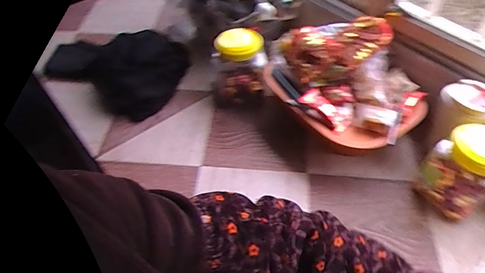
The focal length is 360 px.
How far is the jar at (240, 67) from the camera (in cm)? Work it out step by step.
Endpoints: (240, 27), (240, 108)
Real size ~ 17.9 cm
Apparent size = 108 - 27 = 81 px
Distance from the camera = focal length * real size / apparent size = 360 * 17.9 / 81 = 79.6 cm
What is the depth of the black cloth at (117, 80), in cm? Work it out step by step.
Endpoints: (60, 44), (165, 104)
Real size ~ 29.4 cm
Apparent size = sqrt((165 - 60)**2 + (104 - 44)**2) = 121 px
Distance from the camera = focal length * real size / apparent size = 360 * 29.4 / 121 = 87.5 cm
